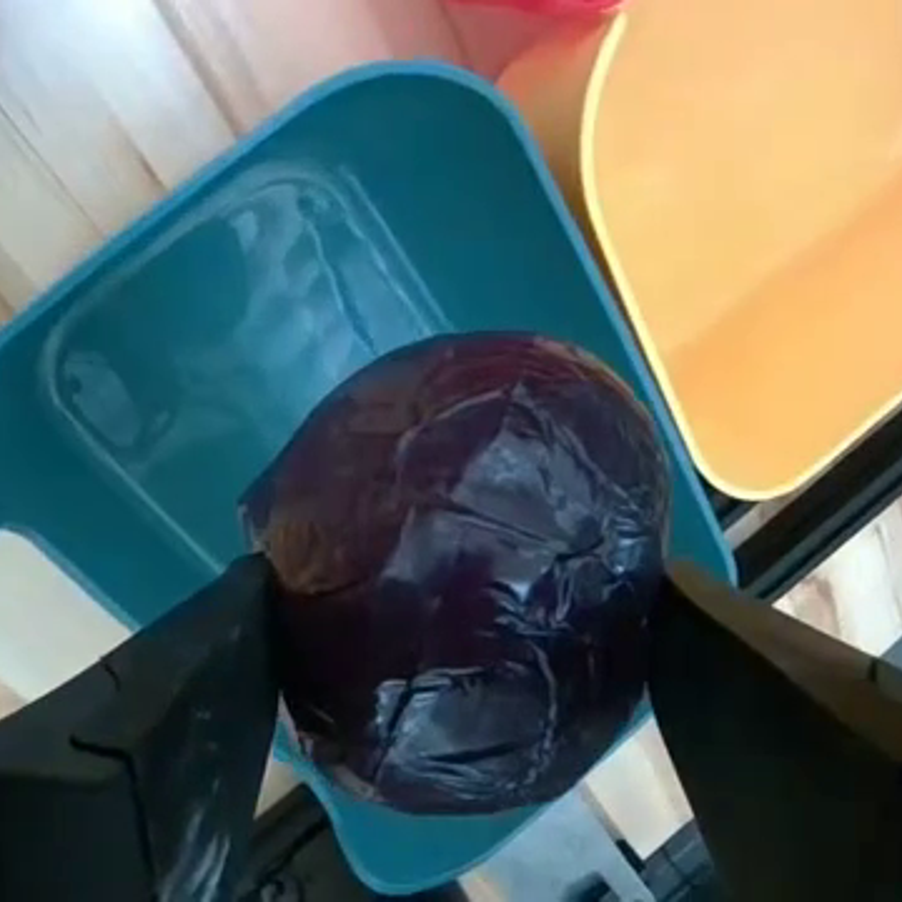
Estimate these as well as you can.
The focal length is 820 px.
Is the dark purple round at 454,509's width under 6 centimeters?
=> yes
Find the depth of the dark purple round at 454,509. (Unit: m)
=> 0.087 meters
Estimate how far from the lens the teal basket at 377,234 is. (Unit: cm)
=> 24.2 centimeters
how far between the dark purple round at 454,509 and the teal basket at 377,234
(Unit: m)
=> 0.171 meters
